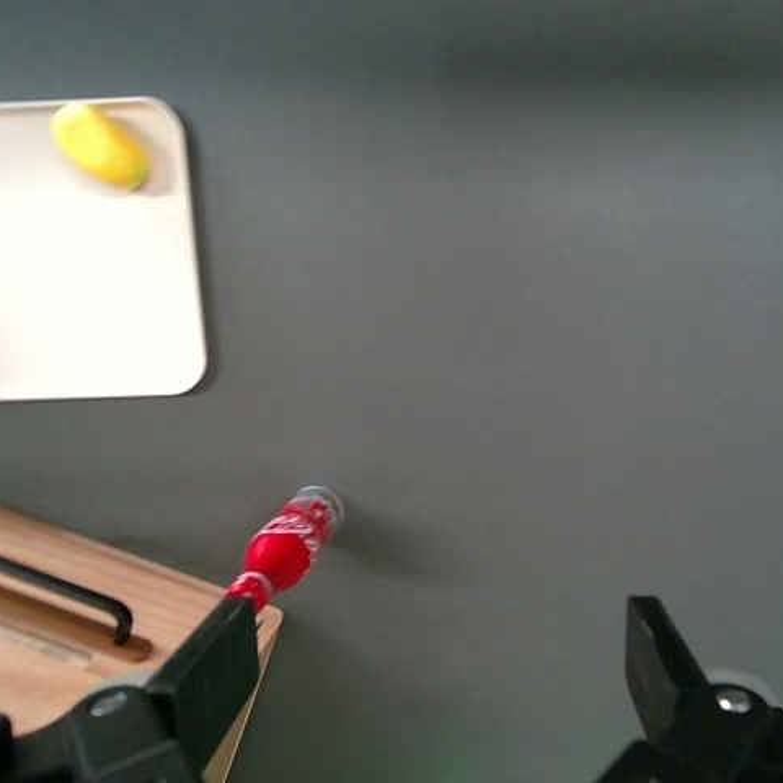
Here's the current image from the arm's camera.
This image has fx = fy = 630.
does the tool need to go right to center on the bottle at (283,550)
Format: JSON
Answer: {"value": false}
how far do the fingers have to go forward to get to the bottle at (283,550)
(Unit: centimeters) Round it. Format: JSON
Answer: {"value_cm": 33}
